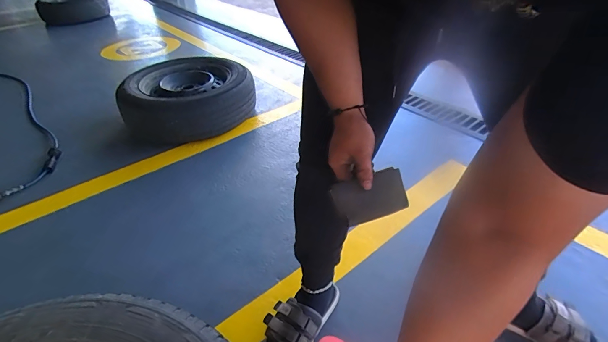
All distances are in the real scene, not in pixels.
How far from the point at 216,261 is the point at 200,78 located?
40.91 inches

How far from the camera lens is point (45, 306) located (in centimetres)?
57.8

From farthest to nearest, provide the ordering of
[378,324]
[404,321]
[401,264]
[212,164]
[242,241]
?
1. [212,164]
2. [242,241]
3. [401,264]
4. [378,324]
5. [404,321]

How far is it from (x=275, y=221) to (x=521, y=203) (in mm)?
915

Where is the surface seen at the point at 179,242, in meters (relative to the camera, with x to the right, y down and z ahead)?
(-0.413, 0.236, 1.095)

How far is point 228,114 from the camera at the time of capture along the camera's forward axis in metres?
1.492

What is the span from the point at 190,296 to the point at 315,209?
47.7cm

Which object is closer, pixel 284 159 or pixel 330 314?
pixel 330 314

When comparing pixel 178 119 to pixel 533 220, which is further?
pixel 178 119

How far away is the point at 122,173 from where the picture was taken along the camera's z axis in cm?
126.3

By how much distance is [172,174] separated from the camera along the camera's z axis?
1288 millimetres

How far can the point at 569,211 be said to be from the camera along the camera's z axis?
0.243 metres

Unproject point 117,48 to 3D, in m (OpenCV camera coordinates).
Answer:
(-1.401, -0.921, 2.481)

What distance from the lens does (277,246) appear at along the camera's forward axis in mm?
1037

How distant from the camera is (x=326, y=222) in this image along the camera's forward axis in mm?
726

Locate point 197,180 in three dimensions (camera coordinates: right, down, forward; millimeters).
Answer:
(-413, 37, 1280)

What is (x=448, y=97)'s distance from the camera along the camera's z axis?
163.1 cm

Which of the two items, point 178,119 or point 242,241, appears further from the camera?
point 178,119

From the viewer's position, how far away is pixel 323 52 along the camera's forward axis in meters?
0.488

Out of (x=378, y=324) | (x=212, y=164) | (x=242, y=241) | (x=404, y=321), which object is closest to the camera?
(x=404, y=321)

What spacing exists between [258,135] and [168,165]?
43.3 centimetres

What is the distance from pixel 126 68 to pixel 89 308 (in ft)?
6.977

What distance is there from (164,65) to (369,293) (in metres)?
1.479
